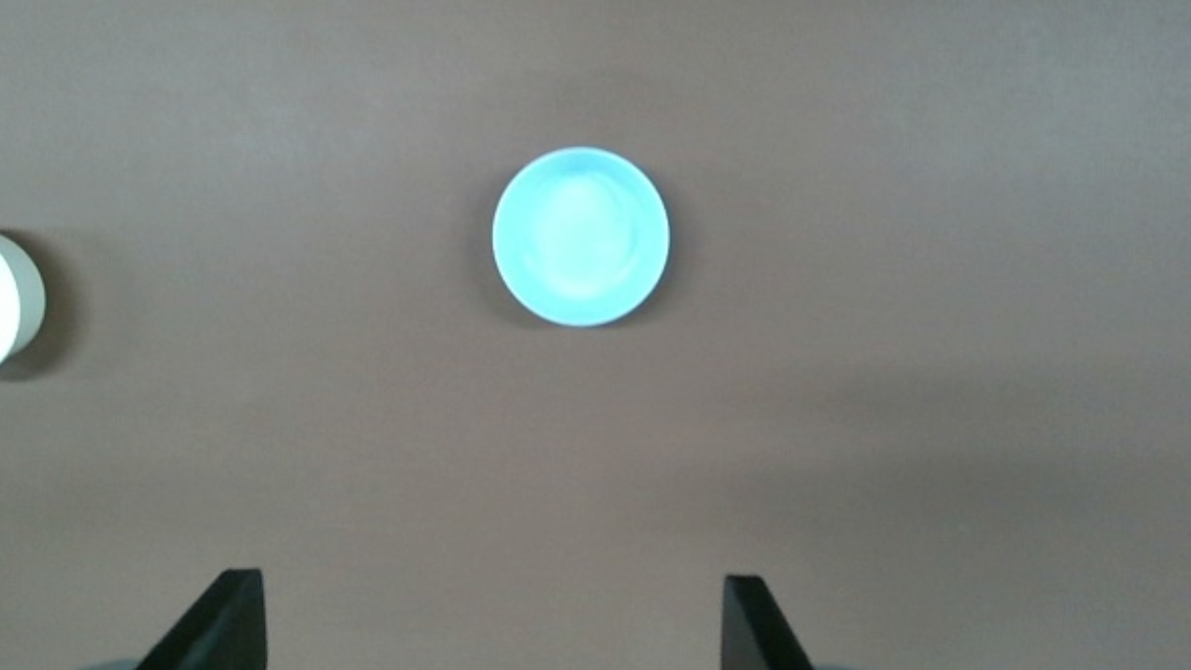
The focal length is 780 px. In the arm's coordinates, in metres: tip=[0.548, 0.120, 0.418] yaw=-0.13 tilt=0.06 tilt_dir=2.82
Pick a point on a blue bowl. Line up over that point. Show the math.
Blue bowl: pixel (580, 220)
Where the gripper would land: (565, 329)
Gap right in the picture ≈ 0.013 m
Gap up in the picture ≈ 0.081 m
Picture right, in the arm's axes = (cos(yaw), sin(yaw)) = (cos(-0.13), sin(-0.13)) = (0.992, -0.130)
Picture up, in the arm's axes = (-sin(yaw), cos(yaw)) = (0.130, 0.992)
Move = gap right · picture right + gap up · picture up = 0.013 · (0.992, -0.130) + 0.081 · (0.130, 0.992) = (0.023, 0.079) m
New position = tip + move = (0.548, 0.120) + (0.023, 0.079) = (0.571, 0.199) m
Distance to move = √(0.023² + 0.079²) = 0.082 m
Already lined up (within 0.02 m)? 0.082 ≥ 0.02, so no
